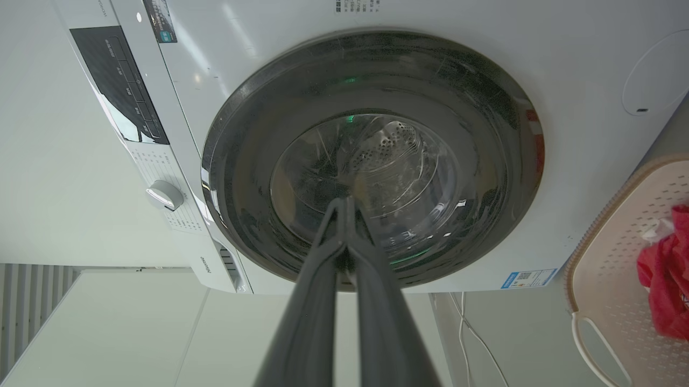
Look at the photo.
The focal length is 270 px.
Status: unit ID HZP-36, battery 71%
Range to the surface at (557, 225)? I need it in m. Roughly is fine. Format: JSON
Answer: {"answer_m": 0.49}
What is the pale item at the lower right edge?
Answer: A plastic laundry basket
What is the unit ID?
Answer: The unit ID is HZP-36.
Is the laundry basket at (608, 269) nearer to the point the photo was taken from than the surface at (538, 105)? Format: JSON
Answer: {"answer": false}
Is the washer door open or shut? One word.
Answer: Shut
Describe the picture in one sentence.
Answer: A gripper points at the round glass door of a white front-loading washing machine, with a pale basket holding red cloth beside it.
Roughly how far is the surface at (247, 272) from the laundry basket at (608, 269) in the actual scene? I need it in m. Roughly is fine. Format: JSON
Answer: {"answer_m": 0.65}
